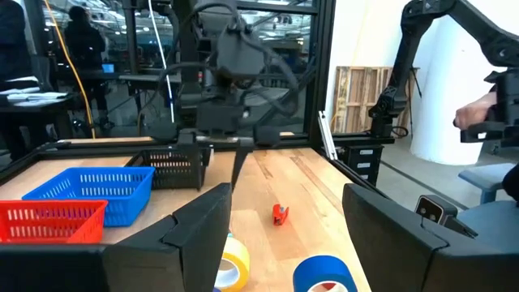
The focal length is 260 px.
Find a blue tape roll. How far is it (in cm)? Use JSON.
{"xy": [321, 268], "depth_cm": 26.2}
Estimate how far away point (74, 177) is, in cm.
46.2
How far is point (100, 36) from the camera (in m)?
2.832
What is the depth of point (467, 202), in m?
2.226
